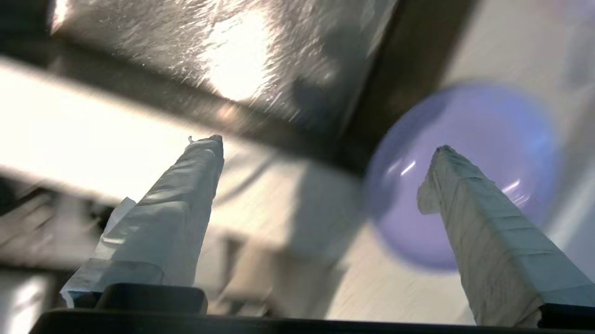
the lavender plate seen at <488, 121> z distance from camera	31.1 cm
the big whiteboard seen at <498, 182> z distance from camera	Not in the image
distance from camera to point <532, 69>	30.7 cm
